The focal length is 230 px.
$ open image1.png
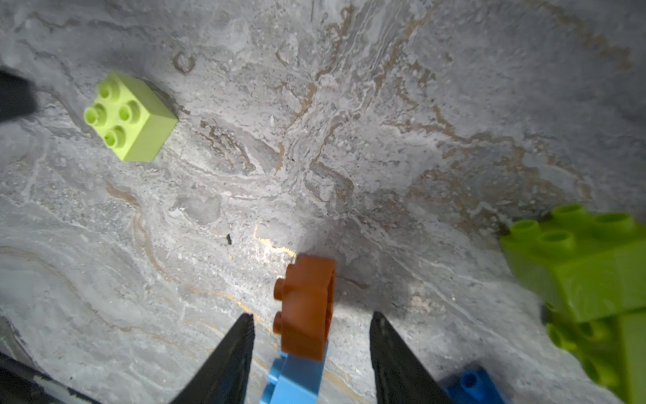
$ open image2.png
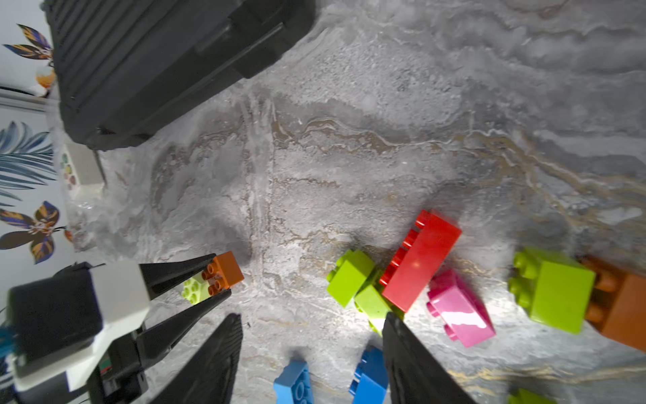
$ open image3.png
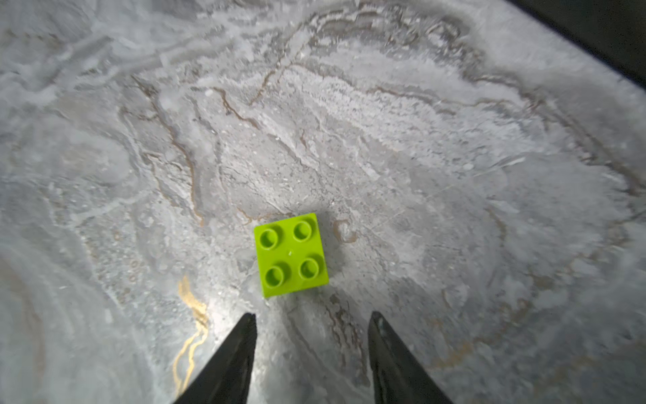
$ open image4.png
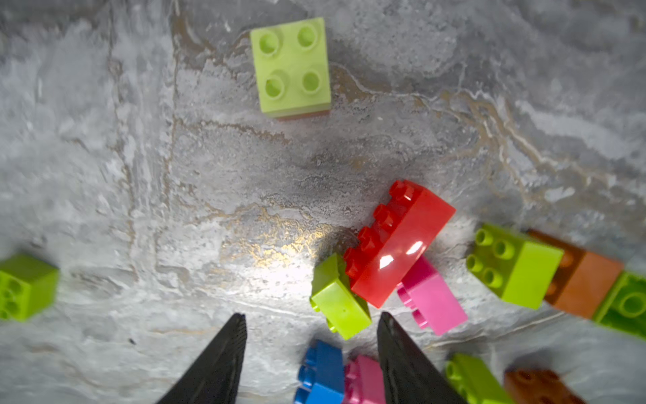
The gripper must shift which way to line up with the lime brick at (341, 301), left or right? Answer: right
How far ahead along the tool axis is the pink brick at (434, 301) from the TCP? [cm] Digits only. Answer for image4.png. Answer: 2.3
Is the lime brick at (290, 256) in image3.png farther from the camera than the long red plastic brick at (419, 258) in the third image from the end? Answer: No
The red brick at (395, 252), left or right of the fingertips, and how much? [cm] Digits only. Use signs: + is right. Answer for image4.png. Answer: +4.1
